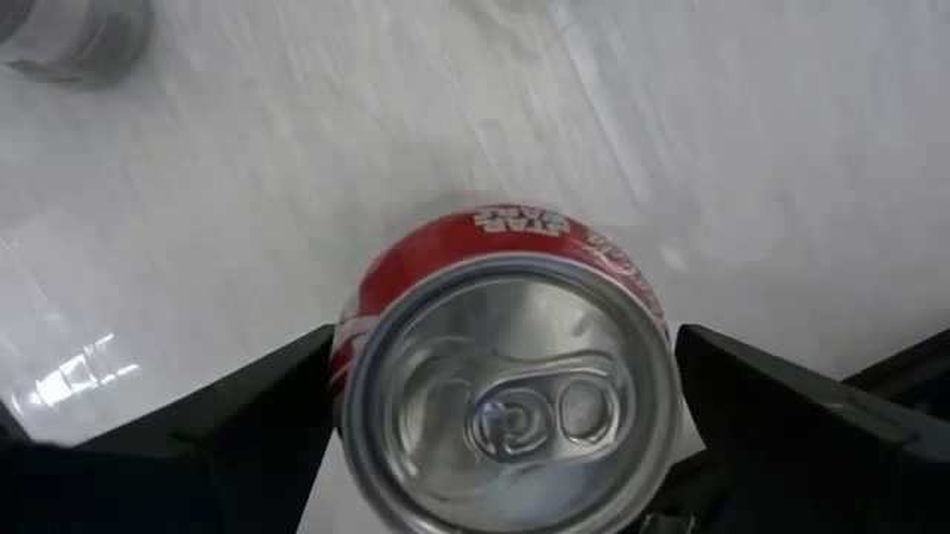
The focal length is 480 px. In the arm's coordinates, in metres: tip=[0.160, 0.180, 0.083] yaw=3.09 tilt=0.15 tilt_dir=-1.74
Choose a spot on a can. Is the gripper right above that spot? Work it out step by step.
Can: pixel (506, 378)
Where the gripper would land: (516, 349)
Offset right in the image ≈ -0.005 m
Offset up in the image ≈ 0.007 m (measured parallel to the ground, though from here the point appears below the landing spot)
Image right, in the arm's axes = (cos(yaw), sin(yaw)) = (cos(3.09), sin(3.09)) = (-0.999, 0.052)
Image up, in the arm's axes = (-sin(yaw), cos(yaw)) = (-0.052, -0.999)
Move = offset right × image right + offset up × image up = -0.005 × (-0.999, 0.052) + 0.007 × (-0.052, -0.999) = (0.005, -0.007) m
Goal = tip + move = (0.160, 0.180) + (0.005, -0.007) = (0.165, 0.173) m
Distance to move = √(0.005² + (-0.007)²) = 0.009 m
Lined up (within 0.02 m)? 0.009 < 0.02, so yes
